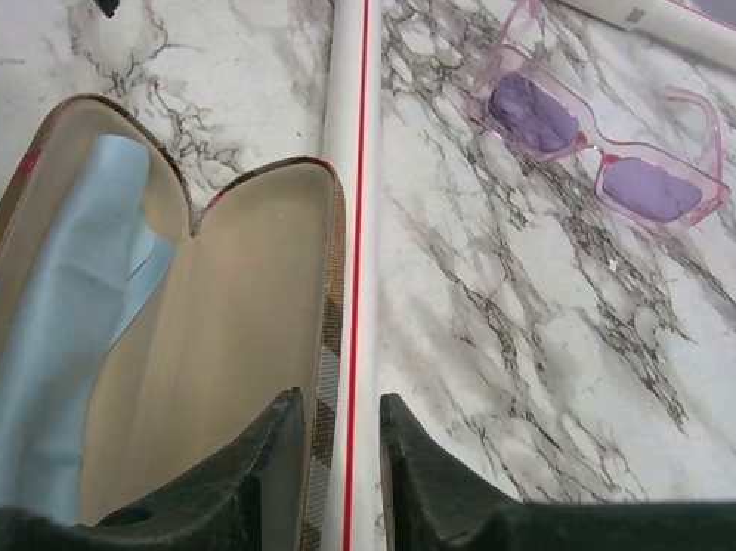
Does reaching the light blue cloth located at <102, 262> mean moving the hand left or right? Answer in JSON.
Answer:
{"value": "left"}
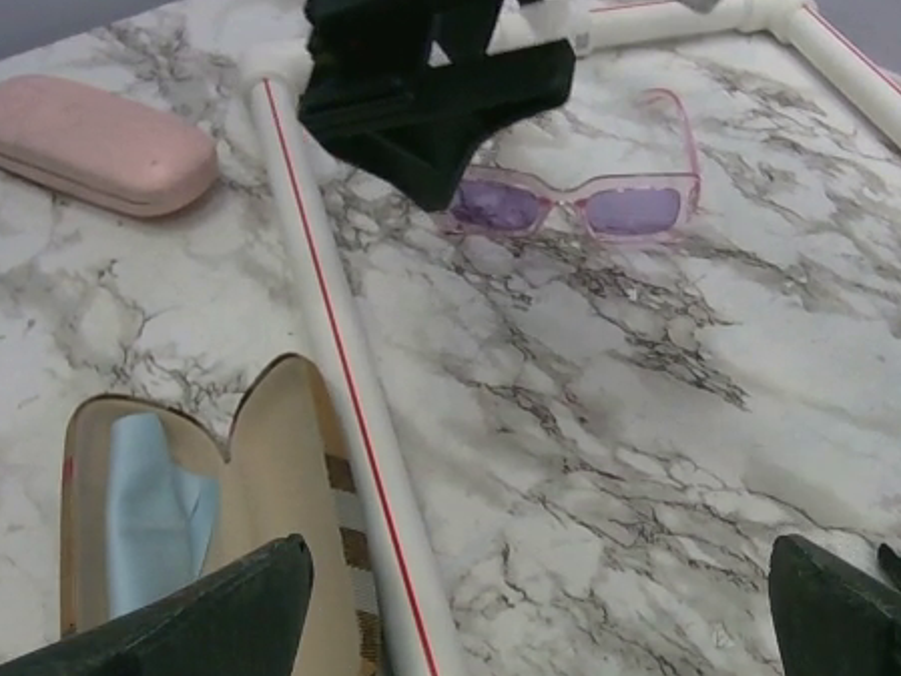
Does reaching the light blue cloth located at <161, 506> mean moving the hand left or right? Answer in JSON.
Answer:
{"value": "left"}
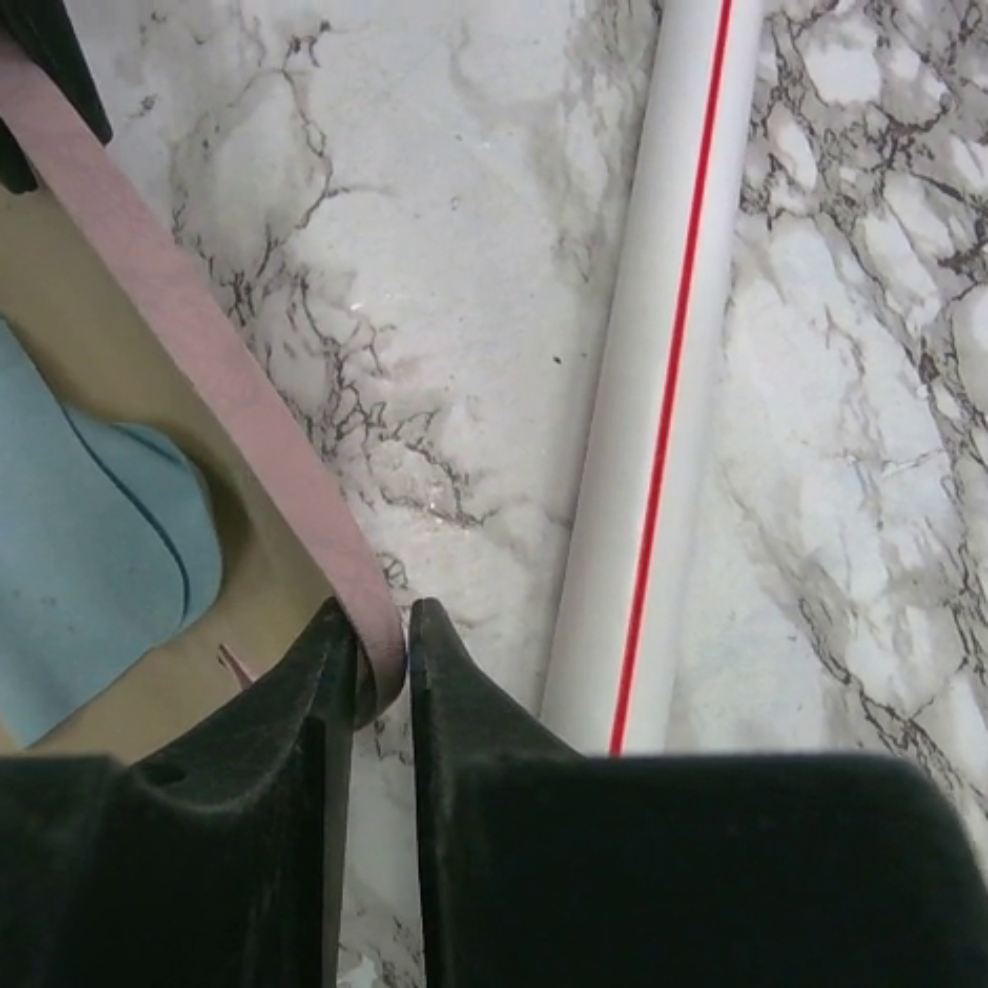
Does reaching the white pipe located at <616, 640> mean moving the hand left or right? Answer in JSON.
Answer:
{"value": "right"}
